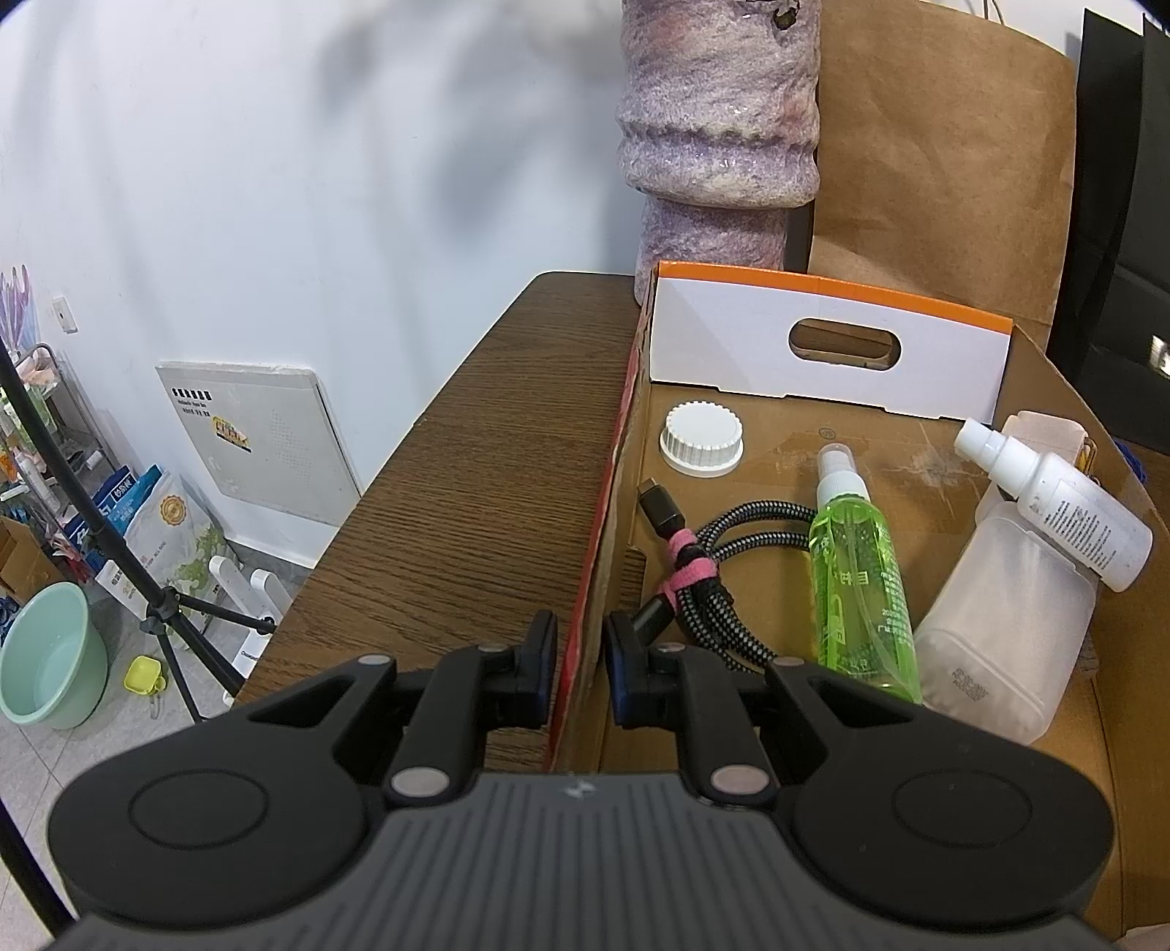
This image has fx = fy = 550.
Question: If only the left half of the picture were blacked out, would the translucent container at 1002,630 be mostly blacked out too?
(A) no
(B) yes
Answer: A

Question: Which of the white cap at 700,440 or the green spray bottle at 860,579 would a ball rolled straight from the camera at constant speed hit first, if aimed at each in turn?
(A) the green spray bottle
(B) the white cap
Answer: A

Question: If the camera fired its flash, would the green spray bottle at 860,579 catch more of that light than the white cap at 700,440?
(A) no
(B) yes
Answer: B

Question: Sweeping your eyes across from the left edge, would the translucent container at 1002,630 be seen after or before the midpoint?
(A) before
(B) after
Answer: B

